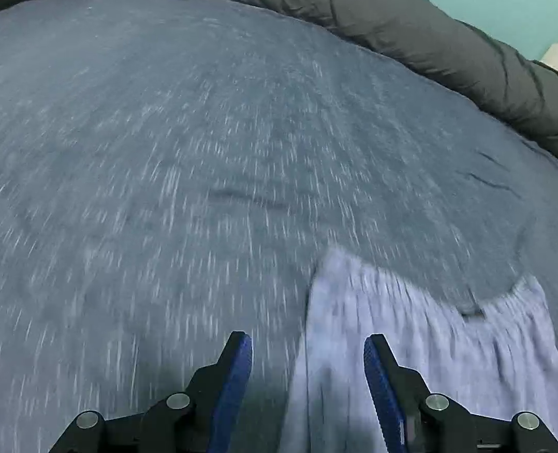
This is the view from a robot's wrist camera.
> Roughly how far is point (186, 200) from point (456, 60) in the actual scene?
It comes to 728 mm.
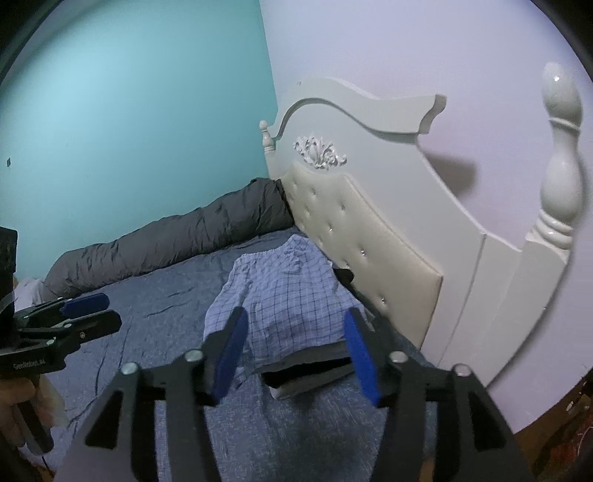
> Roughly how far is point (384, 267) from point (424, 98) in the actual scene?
It comes to 359 mm.
